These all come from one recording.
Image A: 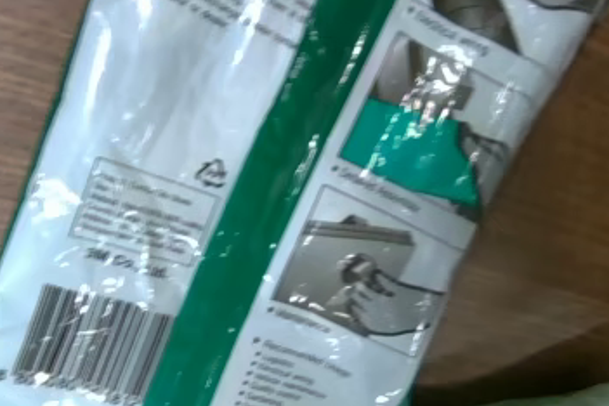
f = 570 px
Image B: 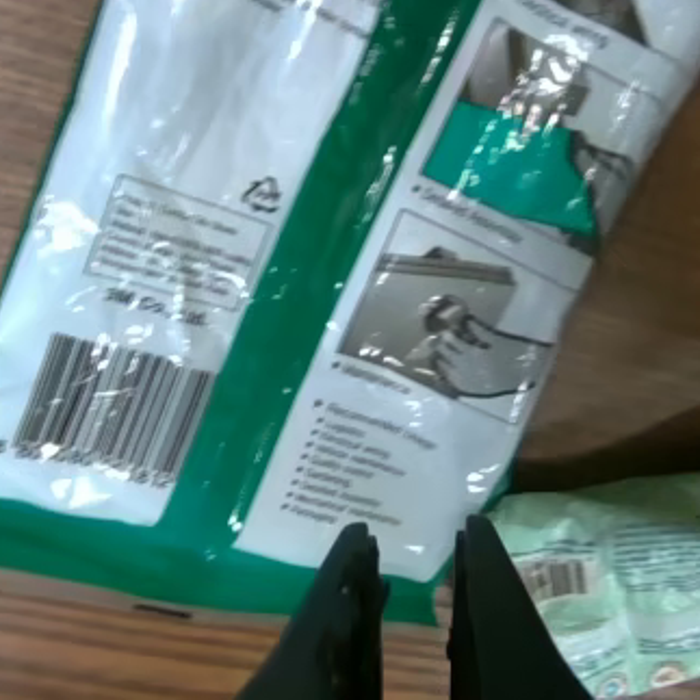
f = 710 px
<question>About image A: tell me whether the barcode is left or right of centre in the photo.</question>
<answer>left</answer>
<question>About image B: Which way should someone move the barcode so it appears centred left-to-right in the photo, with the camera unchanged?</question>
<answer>right</answer>
